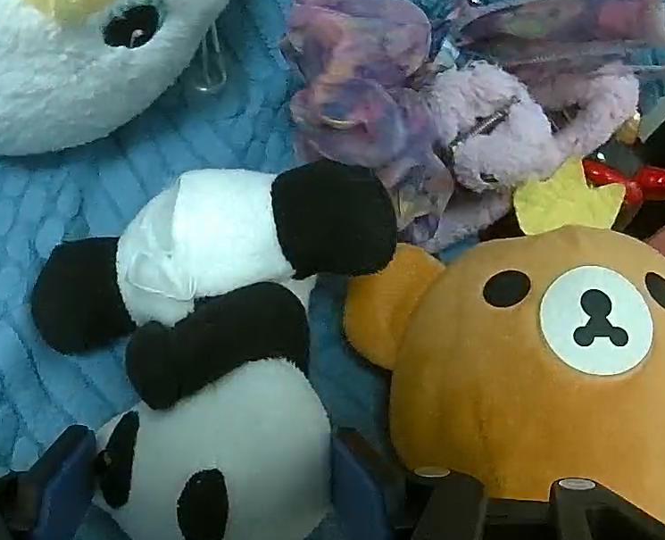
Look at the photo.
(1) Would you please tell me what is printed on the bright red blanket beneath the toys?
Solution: The blanket beneath the toys is actually blue, with a textured surface rather than a visible print.
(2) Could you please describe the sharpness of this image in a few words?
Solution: Slightly soft and grainy
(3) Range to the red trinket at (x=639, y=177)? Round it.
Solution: Its depth is about 24 cm.
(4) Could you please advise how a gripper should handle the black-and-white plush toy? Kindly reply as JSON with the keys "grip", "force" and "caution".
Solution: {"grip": "close the jaws around the soft stuffed body", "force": "gentle to moderate", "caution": "avoid pinching or tearing the fabric"}
